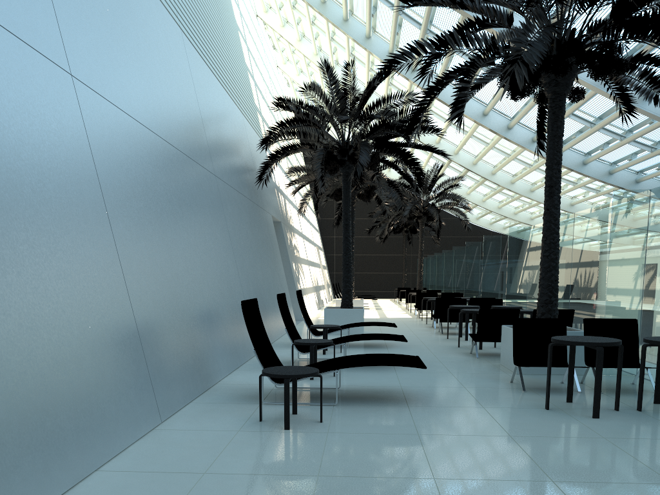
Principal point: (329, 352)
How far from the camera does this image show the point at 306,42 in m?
25.1

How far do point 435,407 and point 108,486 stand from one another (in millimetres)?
3576

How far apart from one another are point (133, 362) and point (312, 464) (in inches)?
78.6

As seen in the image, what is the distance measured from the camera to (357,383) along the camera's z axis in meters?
7.57

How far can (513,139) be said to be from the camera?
19.4 metres

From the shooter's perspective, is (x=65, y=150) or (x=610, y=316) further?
(x=610, y=316)

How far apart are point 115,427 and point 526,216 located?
101 feet

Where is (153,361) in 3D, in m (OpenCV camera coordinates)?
(-1.75, 0.09, 5.54)

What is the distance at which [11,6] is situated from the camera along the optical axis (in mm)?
4276

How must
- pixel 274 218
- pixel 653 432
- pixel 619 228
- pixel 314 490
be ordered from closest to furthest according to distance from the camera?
pixel 314 490, pixel 653 432, pixel 619 228, pixel 274 218

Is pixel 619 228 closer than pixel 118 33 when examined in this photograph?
No

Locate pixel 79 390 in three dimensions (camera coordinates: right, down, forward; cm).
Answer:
(-183, 28, 410)

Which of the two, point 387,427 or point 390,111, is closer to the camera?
point 387,427

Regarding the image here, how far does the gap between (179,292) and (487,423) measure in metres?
3.86

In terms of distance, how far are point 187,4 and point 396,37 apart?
926 centimetres

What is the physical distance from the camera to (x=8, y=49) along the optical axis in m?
4.11

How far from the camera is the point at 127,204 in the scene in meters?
5.74

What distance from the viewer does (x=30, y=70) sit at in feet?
14.3

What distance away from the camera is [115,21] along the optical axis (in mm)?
6526

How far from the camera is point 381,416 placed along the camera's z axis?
5.76 metres

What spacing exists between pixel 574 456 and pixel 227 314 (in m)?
5.79

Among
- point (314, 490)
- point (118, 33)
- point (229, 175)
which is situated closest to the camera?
point (314, 490)

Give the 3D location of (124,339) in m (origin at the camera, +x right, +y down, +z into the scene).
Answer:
(-1.83, -0.11, 5.00)
